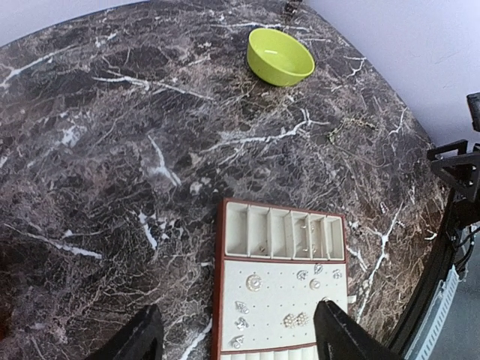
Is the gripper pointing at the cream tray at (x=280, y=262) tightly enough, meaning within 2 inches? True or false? False
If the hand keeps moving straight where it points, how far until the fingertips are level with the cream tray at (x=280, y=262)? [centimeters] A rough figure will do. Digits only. 13
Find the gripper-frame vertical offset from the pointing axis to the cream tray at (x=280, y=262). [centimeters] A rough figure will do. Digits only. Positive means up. -9
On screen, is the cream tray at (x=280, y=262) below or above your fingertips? Above
